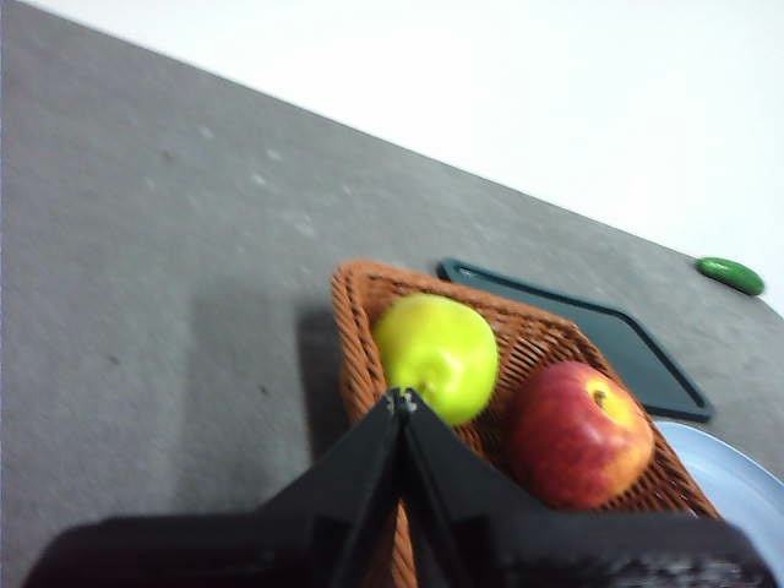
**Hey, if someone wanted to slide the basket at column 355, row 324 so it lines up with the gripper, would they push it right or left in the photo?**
right

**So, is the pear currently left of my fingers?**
no

